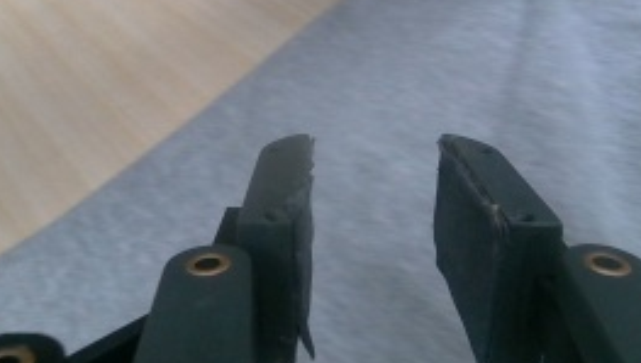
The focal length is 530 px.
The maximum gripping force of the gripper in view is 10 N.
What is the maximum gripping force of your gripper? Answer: 10 N
When you look at this picture and think about how far things are from the camera, which would you say is nearer, the spot at column 3, row 86 or the spot at column 281, row 198? Answer: the spot at column 281, row 198
How far from the grey cloth near column 591, row 57 is the spot at column 439, row 25? Answer: 0.058 m
whats closer to the camera the bare worktop near column 18, row 57 or the grey cloth near column 591, row 57 Answer: the grey cloth
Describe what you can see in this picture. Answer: Your two open, dark gripper fingers are held over a grey cloth, with a light wood-look surface showing at the upper left.
Judging by depth only, is the spot at column 439, row 25 nearer to the viewer than the spot at column 47, row 322? Return a boolean. Answer: false
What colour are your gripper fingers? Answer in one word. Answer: Black
